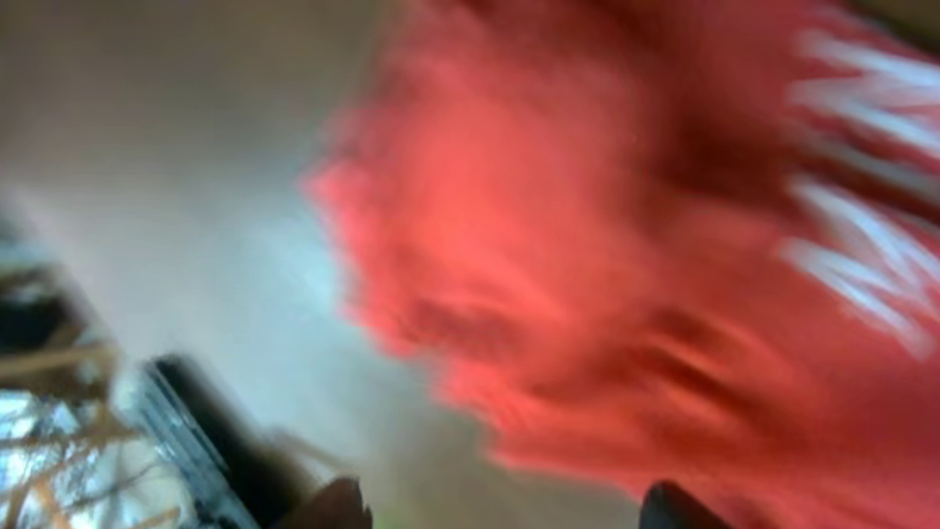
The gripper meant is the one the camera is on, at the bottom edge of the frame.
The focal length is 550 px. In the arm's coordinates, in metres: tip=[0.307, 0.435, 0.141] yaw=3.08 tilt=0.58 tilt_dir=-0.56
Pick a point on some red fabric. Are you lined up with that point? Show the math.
Red fabric: pixel (682, 290)
Going straight down, the gripper lands at: (678, 351)
Offset right in the picture ~ 0.001 m
Offset up in the picture ~ 0.023 m
Picture right, in the arm's axes = (cos(yaw), sin(yaw)) = (cos(3.08), sin(3.08)) = (-0.998, 0.062)
Picture up, in the arm's axes = (-sin(yaw), cos(yaw)) = (-0.062, -0.998)
Move = offset right * picture right + offset up * picture up = 0.001 * (-0.998, 0.062) + 0.023 * (-0.062, -0.998) = (-0.002, -0.023) m
New position = tip + move = (0.307, 0.435) + (-0.002, -0.023) = (0.305, 0.412) m
Length of the move = sqrt((-0.002)**2 + (-0.023)**2) = 0.023 m
Lined up (within 0.02 m)? 0.023 >= 0.02, so no
